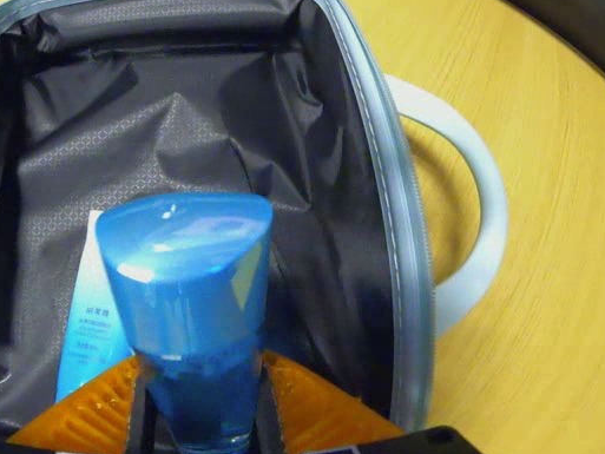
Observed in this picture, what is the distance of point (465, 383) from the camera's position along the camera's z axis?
0.218 metres

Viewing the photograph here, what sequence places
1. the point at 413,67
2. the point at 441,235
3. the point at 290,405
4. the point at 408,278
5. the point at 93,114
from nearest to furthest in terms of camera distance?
the point at 290,405, the point at 408,278, the point at 93,114, the point at 441,235, the point at 413,67

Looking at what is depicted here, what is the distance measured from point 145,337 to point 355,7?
1.156 feet

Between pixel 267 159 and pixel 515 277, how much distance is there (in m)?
0.203

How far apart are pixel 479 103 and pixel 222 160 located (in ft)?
0.755

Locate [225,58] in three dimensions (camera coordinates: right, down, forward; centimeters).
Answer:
(-4.7, -12.9, 23.0)

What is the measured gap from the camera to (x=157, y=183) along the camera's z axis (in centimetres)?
19.7

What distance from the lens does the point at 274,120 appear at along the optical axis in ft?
0.720

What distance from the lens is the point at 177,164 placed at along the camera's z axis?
0.661ft

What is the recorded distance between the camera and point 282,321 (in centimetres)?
18.3

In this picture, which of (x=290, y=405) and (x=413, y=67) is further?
(x=413, y=67)

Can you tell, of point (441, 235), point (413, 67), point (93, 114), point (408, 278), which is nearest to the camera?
point (408, 278)

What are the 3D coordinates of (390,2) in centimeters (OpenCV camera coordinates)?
(10.6, -24.4, 31.1)

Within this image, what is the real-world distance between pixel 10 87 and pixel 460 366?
368mm

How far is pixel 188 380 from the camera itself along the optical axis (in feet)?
0.304

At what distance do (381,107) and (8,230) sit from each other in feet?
0.693

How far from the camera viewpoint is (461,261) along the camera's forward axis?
0.790ft

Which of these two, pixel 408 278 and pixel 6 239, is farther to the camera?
pixel 6 239

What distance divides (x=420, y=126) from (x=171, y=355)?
24.7cm

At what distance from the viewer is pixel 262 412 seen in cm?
9.8

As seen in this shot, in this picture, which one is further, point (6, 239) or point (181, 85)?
point (181, 85)

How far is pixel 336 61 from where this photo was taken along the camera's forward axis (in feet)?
0.614

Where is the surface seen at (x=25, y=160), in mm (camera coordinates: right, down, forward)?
(-166, -44, 182)
